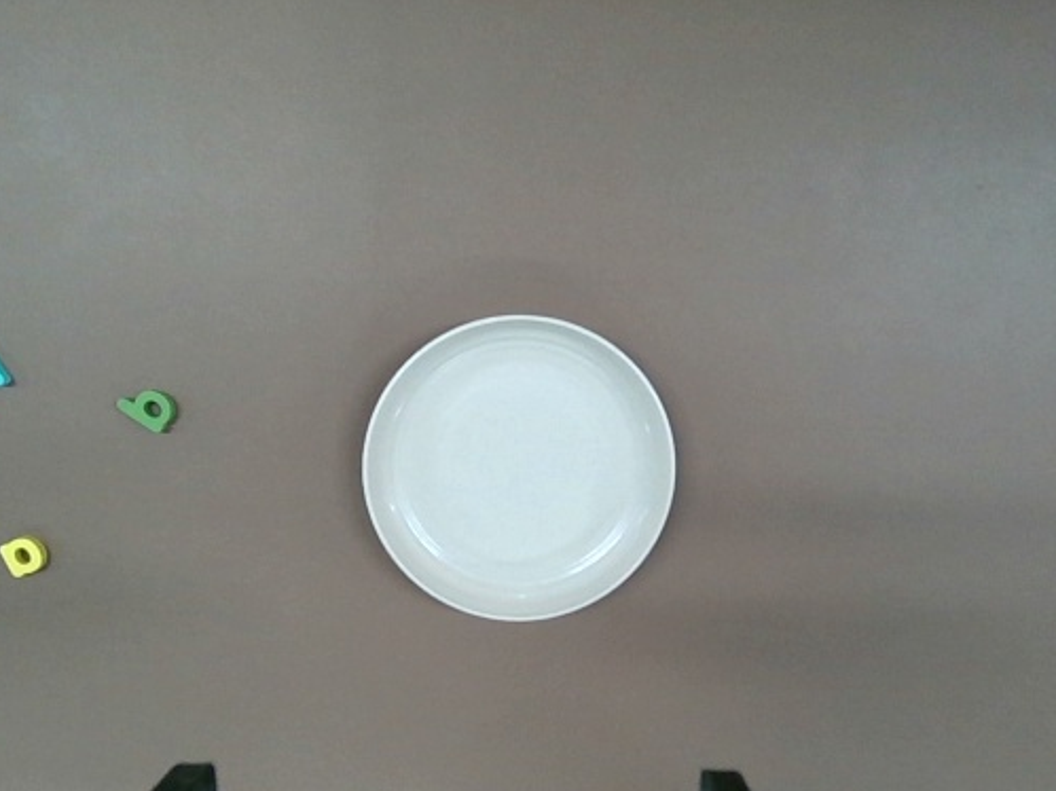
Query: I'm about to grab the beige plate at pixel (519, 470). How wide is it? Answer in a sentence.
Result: I'd put it at 7.8 in.
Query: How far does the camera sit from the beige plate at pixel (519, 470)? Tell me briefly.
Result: 21.2 in.
